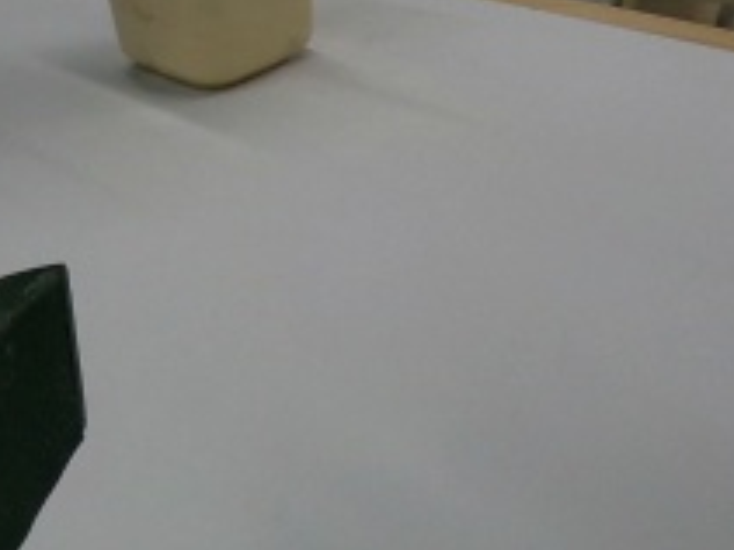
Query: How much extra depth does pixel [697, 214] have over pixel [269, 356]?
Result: 5.4 cm
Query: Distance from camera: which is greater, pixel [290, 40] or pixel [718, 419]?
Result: pixel [290, 40]
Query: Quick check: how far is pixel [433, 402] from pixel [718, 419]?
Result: 7.1 cm
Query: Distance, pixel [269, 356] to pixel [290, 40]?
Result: 21.5 cm
